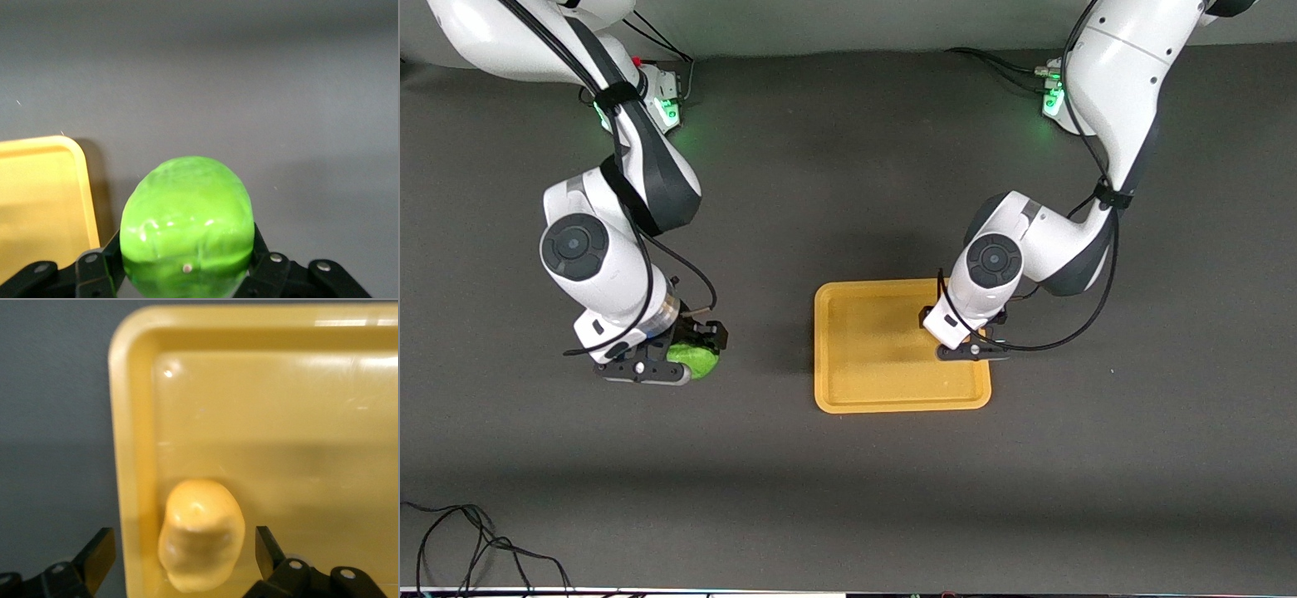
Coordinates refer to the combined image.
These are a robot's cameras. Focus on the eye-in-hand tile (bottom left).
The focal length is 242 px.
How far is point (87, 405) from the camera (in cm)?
21.0
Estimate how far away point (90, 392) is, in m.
0.21
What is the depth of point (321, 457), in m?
0.21
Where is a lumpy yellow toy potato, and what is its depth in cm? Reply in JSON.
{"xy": [200, 535], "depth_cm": 18.3}
